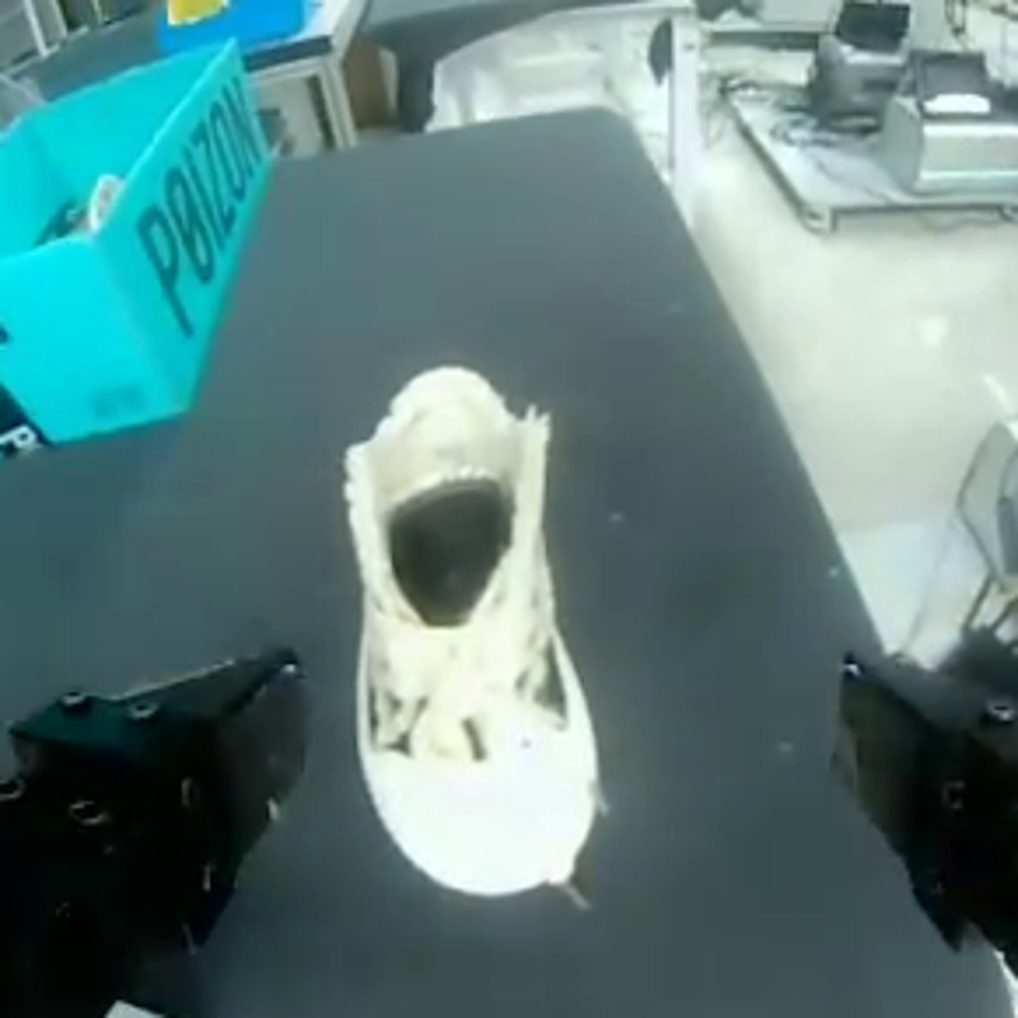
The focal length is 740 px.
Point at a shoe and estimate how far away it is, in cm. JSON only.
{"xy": [467, 659], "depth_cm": 25.6}
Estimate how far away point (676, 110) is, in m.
1.400
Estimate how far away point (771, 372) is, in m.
1.487
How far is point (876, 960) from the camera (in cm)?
22.1
